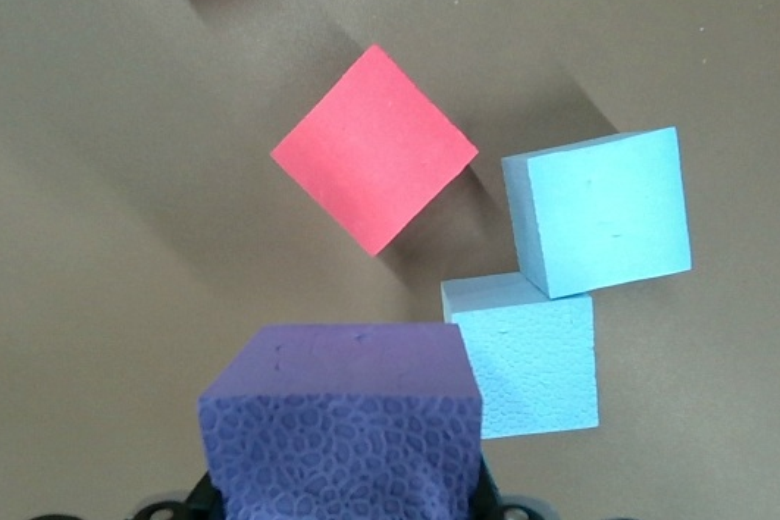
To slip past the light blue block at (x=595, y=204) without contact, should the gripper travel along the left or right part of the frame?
left

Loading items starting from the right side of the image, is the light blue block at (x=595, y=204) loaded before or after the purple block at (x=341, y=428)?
before

